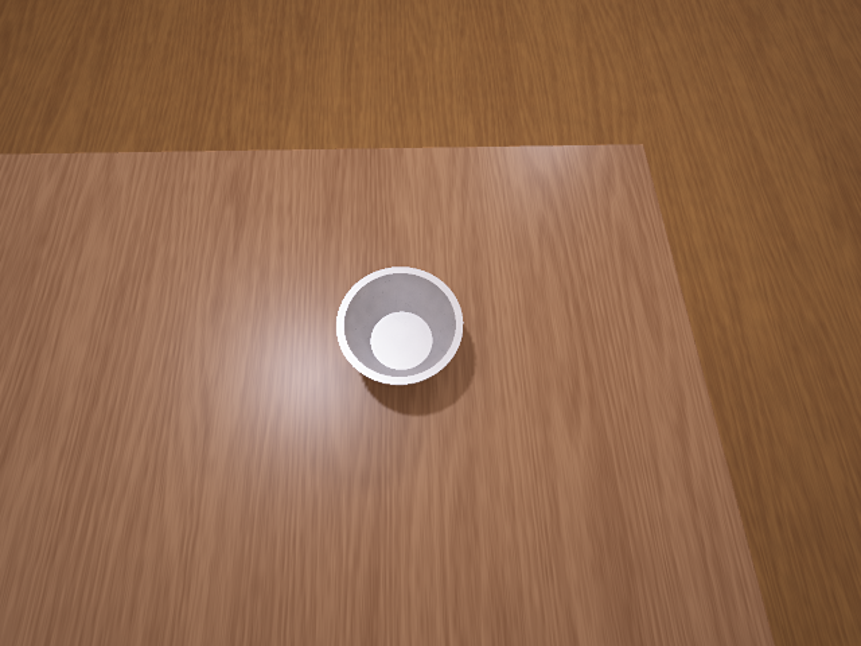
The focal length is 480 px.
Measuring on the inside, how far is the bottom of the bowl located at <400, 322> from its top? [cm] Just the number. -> 3.2
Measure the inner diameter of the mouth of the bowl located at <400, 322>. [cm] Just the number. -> 7.1
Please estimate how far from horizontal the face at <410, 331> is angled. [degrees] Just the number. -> 0
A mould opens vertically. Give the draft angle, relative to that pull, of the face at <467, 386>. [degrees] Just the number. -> 90
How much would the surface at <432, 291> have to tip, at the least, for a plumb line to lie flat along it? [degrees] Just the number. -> 18
